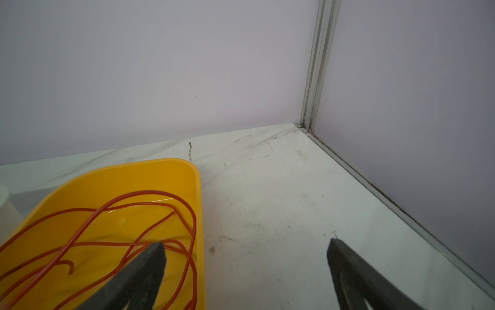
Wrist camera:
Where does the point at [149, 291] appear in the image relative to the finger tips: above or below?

below

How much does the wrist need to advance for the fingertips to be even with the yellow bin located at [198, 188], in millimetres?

94 millimetres

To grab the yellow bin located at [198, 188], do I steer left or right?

left

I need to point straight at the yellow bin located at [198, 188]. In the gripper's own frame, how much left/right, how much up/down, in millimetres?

left by 50 millimetres and down by 35 millimetres

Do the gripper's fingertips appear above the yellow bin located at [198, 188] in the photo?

no

